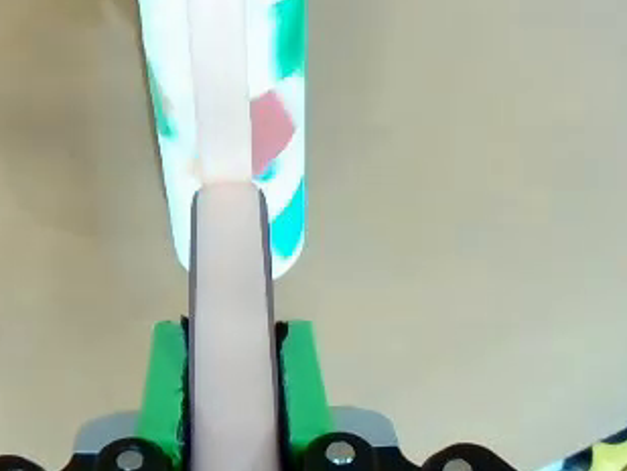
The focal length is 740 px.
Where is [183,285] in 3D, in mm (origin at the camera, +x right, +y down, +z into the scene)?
(-48, 19, 273)

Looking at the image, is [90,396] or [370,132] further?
[90,396]

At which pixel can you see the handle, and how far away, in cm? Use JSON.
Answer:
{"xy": [232, 443], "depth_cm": 11.8}

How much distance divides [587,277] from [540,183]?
9.4cm

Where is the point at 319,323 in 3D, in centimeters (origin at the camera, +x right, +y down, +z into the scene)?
(0.3, 3.8, 31.7)

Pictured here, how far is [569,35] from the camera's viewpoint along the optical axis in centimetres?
26.0

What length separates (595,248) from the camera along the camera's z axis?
0.361m

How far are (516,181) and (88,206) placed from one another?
0.574 feet

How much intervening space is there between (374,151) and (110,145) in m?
0.095

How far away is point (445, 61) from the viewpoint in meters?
0.247

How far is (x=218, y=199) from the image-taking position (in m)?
0.148

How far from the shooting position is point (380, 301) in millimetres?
322

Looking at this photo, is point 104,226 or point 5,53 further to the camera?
point 104,226

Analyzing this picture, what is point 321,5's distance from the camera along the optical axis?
0.708 ft

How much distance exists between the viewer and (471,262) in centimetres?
32.8

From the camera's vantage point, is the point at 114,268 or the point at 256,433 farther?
the point at 114,268

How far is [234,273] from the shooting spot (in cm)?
13.8

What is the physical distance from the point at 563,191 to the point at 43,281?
0.223 meters
